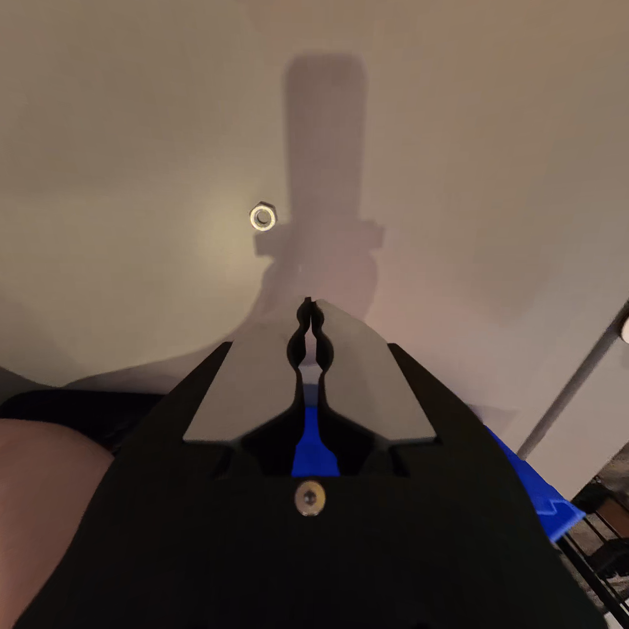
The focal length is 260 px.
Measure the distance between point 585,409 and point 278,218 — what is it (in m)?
0.442

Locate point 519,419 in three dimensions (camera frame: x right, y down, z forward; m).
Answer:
(0.254, 0.130, 0.327)

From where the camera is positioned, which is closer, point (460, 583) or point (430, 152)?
point (460, 583)

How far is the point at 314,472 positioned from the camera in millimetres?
201

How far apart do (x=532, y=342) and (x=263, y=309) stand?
0.275m

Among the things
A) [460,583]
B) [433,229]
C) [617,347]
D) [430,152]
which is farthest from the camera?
[617,347]

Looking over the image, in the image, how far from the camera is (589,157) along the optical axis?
19.6 centimetres

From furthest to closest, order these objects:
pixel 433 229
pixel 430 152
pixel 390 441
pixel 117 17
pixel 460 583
1. pixel 433 229
2. pixel 430 152
3. pixel 117 17
4. pixel 390 441
5. pixel 460 583

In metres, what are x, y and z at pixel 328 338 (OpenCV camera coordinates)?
(0.005, 0.009, 0.099)

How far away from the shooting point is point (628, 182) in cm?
20.8

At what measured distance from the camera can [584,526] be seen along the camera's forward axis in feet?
7.430

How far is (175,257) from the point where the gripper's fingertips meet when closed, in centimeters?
11.3

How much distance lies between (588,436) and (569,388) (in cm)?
12.1

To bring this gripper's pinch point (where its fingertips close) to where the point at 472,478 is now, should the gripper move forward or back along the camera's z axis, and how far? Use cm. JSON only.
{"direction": "back", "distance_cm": 8.9}

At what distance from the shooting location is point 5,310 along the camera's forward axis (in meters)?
0.190

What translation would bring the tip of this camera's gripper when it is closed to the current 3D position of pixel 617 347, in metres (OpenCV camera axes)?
(0.336, 0.043, 0.146)

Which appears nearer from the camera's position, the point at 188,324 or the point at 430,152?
the point at 430,152

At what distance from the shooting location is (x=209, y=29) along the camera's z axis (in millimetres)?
140

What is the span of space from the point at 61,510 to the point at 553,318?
1.403 feet

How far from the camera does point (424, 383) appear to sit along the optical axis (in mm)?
80

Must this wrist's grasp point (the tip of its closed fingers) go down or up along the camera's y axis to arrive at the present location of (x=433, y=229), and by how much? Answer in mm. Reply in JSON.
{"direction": "up", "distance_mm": 60}

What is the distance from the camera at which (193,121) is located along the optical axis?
156 mm

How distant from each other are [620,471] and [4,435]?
10.366 feet

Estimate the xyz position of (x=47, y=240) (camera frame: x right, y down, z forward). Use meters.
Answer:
(-0.176, -0.049, 0.174)

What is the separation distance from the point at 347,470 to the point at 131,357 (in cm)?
19.7

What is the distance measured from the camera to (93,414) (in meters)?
0.221

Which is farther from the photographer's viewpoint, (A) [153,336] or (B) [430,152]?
(A) [153,336]
